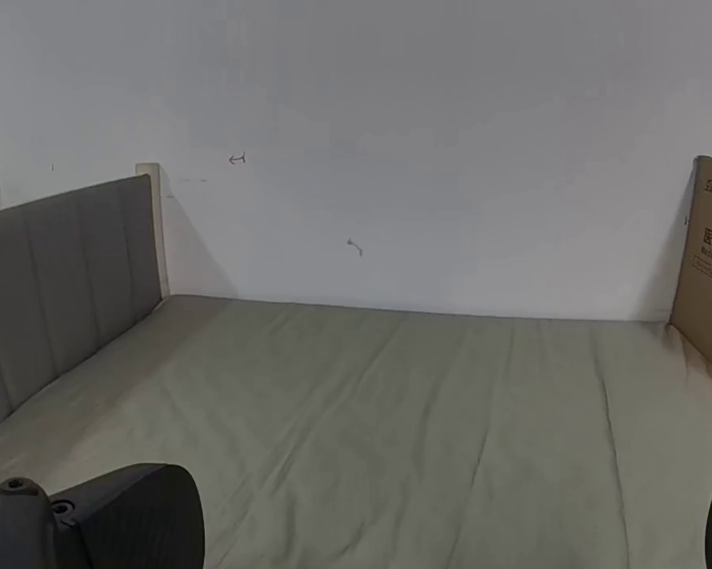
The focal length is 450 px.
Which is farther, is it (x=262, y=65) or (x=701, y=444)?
(x=262, y=65)

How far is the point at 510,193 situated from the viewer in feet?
3.568

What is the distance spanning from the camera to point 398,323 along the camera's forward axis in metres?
1.141

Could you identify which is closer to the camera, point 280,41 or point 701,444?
point 701,444

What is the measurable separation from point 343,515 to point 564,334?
763 millimetres

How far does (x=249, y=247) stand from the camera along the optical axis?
126.5cm

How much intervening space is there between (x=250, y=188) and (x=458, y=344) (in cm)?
68.0

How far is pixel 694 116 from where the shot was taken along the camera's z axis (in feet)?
3.005

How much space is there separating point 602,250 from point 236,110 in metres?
1.055

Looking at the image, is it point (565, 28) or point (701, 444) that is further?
point (565, 28)

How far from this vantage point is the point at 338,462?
65.7cm

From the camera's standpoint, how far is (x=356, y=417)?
2.519 feet

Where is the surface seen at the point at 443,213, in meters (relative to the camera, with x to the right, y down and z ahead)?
(0.221, -0.181, 1.136)

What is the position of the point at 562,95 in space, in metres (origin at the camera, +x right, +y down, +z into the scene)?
(0.501, -0.475, 0.980)

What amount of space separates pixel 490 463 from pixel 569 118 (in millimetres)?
849

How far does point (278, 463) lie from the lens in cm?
65.6

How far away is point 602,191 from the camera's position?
3.409 ft

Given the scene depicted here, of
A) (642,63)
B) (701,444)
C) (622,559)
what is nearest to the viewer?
(622,559)

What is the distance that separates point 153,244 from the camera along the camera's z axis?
48.33 inches

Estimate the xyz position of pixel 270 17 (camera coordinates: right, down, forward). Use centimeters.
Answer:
(-25.4, -67.8, 104.7)

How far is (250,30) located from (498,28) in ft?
2.113

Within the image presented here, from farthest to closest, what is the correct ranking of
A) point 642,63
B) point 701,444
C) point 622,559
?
point 642,63 → point 701,444 → point 622,559

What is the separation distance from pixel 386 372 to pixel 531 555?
492 mm
